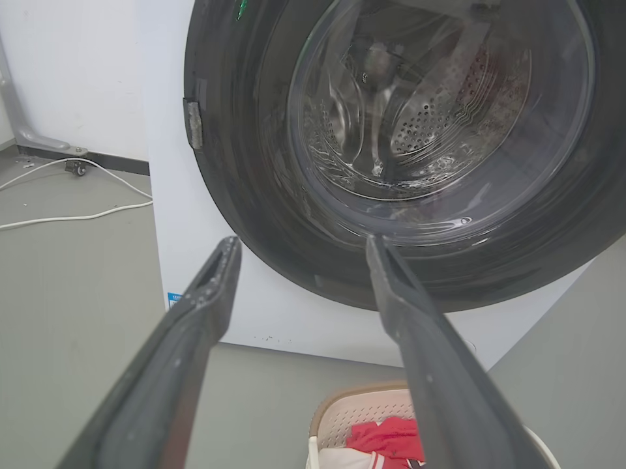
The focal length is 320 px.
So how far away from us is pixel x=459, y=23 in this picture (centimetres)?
Looks like 31.5 cm.

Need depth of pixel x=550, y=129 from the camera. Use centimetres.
Estimated at 33.8 cm.

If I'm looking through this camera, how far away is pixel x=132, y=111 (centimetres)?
I'd say 95.1 cm.

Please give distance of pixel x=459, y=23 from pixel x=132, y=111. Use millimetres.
roughly 959 mm

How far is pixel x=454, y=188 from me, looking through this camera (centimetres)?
Estimated at 42.7 cm.

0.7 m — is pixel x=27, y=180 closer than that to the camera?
no

